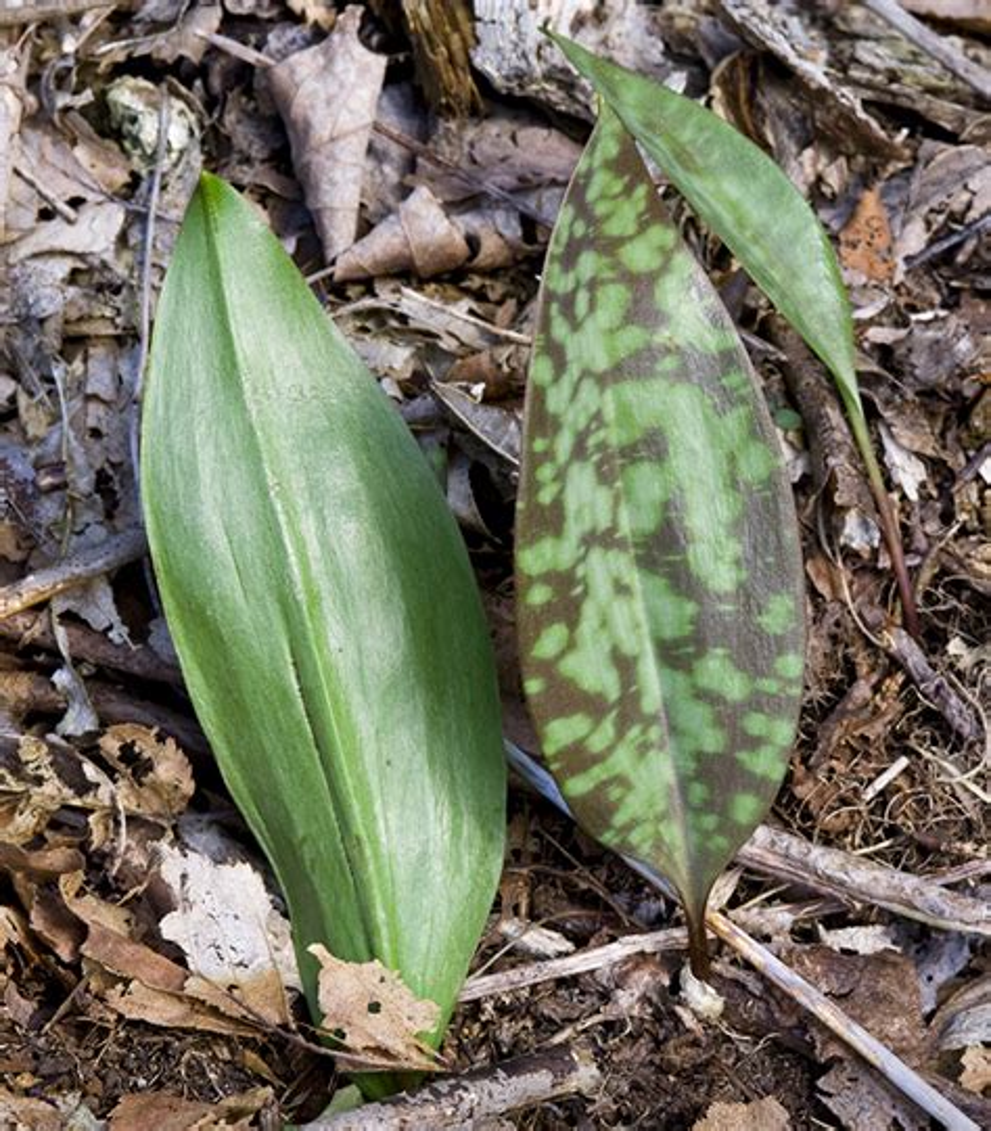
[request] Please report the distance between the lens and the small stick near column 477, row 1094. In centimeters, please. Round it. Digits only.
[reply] 27
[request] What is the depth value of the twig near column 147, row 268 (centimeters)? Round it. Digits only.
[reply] 33
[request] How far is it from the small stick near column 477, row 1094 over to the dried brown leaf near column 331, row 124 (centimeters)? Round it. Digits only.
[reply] 16
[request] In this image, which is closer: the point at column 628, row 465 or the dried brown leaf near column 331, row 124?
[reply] point at column 628, row 465
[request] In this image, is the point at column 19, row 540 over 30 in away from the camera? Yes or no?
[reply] no
